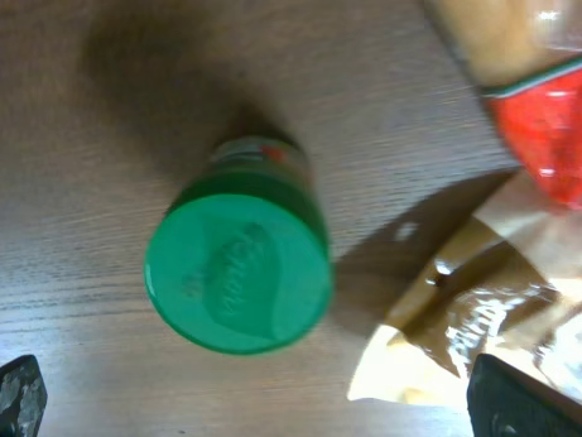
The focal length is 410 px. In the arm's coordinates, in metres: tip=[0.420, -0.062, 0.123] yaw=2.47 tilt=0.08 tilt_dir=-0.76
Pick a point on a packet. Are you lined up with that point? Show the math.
Packet: pixel (563, 57)
Where the gripper would land: (270, 271)
Offset right in the image ≈ 0.102 m
Offset up in the image ≈ 0.067 m
Image right, in the arm's axes = (cos(yaw), sin(yaw)) = (cos(2.47), sin(2.47)) = (-0.783, 0.622)
Image up, in the arm's axes = (-sin(yaw), cos(yaw)) = (-0.622, -0.783)
Move = offset right × image right + offset up × image up = 0.102 × (-0.783, 0.622) + 0.067 × (-0.622, -0.783) = (-0.122, 0.011) m
Target = tip + move = (0.420, -0.062) + (-0.122, 0.011) = (0.298, -0.051) m
Length of the move = √((-0.122)² + 0.011²) = 0.122 m
Lined up (within 0.02 m)? 0.122 ≥ 0.02, so no
